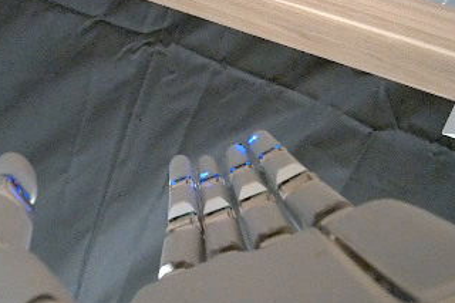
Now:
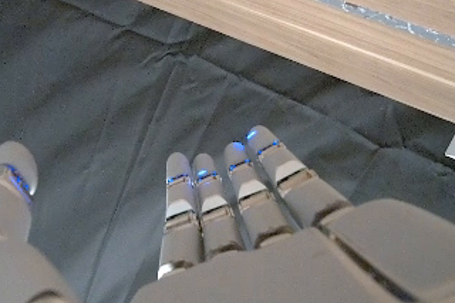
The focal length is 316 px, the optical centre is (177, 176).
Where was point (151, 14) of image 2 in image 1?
[123, 2]
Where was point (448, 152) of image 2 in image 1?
[445, 131]
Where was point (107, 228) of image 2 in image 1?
[91, 234]
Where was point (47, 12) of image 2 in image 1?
[11, 5]
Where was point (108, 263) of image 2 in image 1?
[95, 272]
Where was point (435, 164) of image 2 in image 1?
[432, 144]
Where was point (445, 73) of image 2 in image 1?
[448, 42]
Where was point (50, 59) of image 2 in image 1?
[17, 57]
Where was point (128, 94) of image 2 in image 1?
[105, 90]
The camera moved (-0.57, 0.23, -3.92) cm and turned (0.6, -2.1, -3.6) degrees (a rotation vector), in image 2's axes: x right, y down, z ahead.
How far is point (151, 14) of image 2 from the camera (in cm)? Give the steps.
Same point in image 1: (123, 2)
Lens distortion: small, but non-square pixels can throw off triangulation
Depth ~ 60.9 cm
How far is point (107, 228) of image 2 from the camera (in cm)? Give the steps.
Same point in image 1: (91, 234)
Lens distortion: small
Without the rotation = (91, 234) rotated by (-0.6, 2.1, 3.6) degrees = (100, 232)
Shift in x = 100 - 107 = -7 px, too small to triangulate
Depth ~ 70.6 cm
